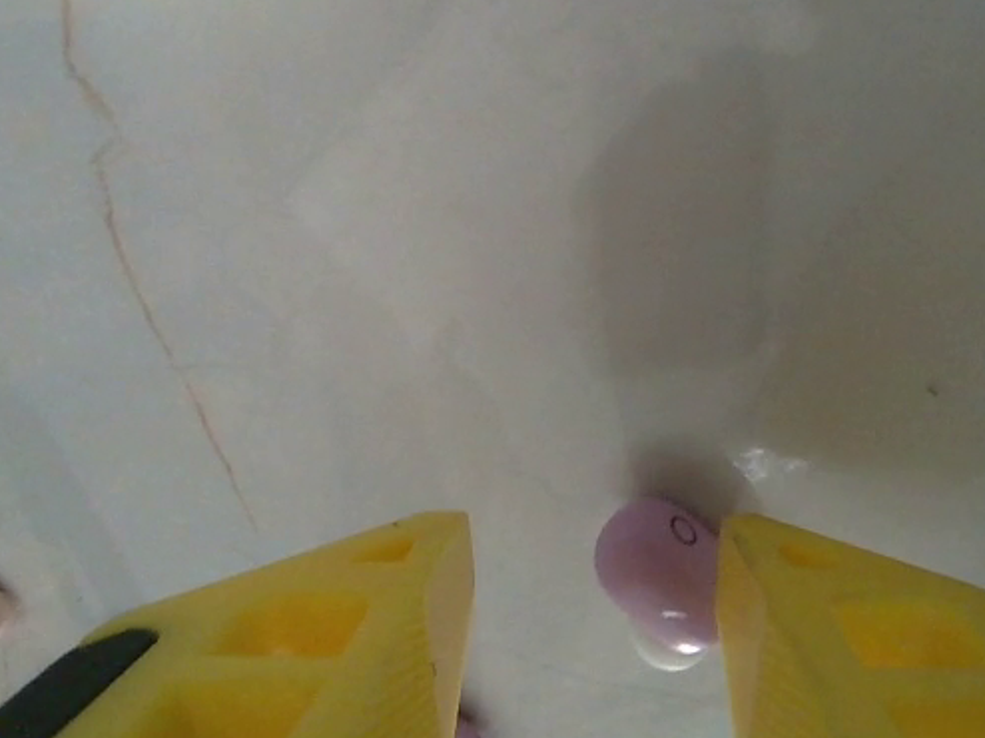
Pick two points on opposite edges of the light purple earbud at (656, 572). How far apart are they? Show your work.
Physical span ≈ 2.4 cm
Edge pixels: (654, 666), (658, 497)
Span in pixels = √((658 - 654)² + (666 - 497)²) = 169 px
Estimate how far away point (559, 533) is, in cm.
12.2
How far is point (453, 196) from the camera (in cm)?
10.2
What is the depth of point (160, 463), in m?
0.151
